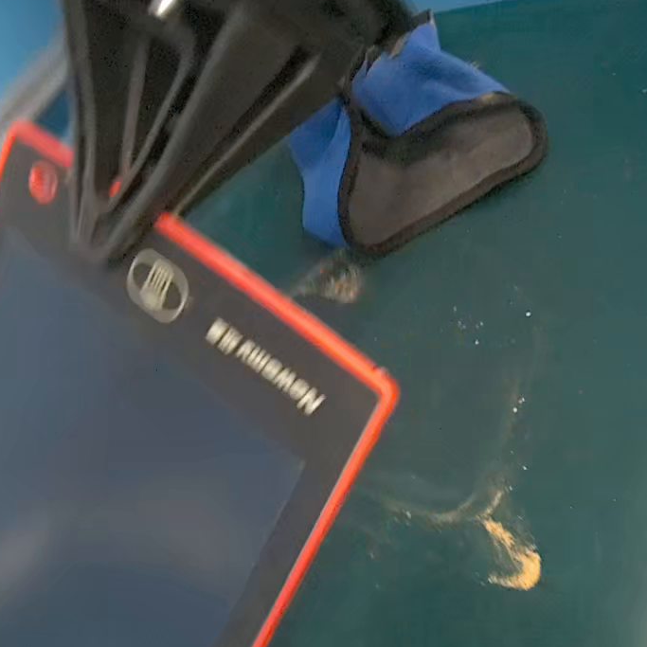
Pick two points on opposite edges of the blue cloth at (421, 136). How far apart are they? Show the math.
Physical size ≈ 16.0 cm
Edge pixels: (302, 224), (497, 81)
Size in pixels = √((497 − 302)² + (224 − 81)²) = 242 px
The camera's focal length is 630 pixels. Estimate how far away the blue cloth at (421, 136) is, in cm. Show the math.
Depth = focal length × physical size / size in pixels = 630 × 16.0 / 242 = 41.7 cm
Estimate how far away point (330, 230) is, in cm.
44.4
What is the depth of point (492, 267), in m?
0.384
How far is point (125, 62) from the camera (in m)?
0.157
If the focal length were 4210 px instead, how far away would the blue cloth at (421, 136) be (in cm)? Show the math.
Depth = focal length × physical size / size in pixels = 4210 × 16.0 / 242 = 278.3 cm
